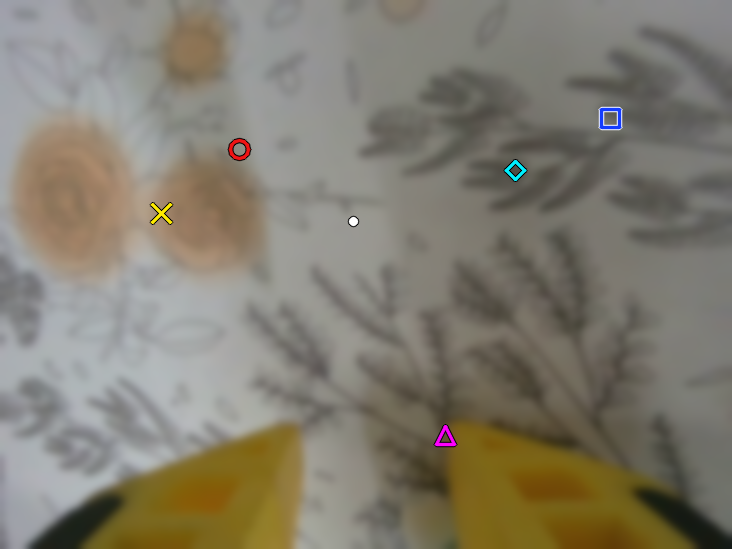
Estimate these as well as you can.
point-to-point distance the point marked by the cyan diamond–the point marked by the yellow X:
3.3 in
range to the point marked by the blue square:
3.2 in
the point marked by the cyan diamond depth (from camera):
3.4 in
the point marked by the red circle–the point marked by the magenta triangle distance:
3.1 in
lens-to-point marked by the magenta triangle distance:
3.8 in
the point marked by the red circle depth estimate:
4.0 in
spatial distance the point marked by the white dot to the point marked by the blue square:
2.1 in
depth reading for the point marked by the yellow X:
4.3 in
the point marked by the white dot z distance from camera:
3.8 in
